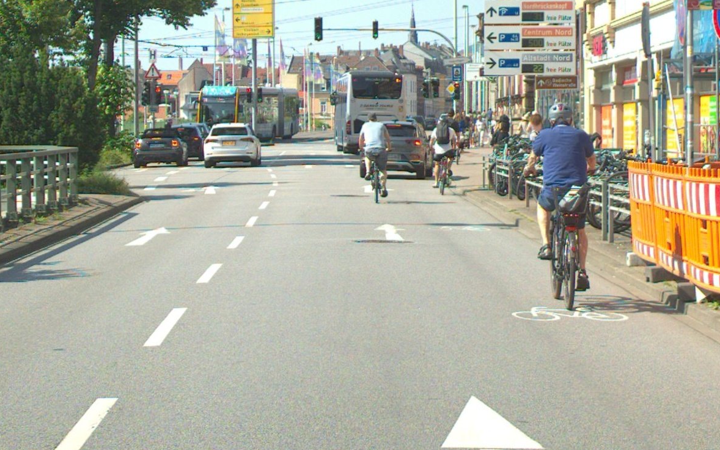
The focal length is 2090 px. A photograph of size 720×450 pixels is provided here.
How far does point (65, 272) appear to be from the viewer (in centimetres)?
2330

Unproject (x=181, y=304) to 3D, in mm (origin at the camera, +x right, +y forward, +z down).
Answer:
(-1566, 18440, 692)

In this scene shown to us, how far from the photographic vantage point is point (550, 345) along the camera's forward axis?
15218 millimetres

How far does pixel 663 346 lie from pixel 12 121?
3121 centimetres

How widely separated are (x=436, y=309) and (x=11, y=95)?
28.3m

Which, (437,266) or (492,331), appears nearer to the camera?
(492,331)

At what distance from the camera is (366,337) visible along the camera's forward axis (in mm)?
15521

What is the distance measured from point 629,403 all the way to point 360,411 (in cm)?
168

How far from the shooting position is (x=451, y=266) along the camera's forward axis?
23.8m

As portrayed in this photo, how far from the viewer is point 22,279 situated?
22607 mm

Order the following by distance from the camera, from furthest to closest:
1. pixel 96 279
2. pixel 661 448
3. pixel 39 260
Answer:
pixel 39 260 > pixel 96 279 > pixel 661 448

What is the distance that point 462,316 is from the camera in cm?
1733

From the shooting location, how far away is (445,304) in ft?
60.6

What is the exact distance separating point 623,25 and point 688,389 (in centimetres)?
4745

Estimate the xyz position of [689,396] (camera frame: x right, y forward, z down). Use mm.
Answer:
(1961, 12517, 1013)

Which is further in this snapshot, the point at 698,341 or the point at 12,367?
the point at 698,341

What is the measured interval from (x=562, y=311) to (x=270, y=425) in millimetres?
7492

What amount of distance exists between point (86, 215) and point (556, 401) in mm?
23913

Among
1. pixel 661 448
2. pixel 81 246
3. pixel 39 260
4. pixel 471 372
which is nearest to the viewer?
pixel 661 448

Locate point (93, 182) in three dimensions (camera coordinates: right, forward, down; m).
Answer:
(-4.93, 38.68, -0.78)

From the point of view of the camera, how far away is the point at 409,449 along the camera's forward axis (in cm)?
1023

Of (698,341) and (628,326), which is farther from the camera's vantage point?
(628,326)

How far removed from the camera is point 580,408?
38.6 feet
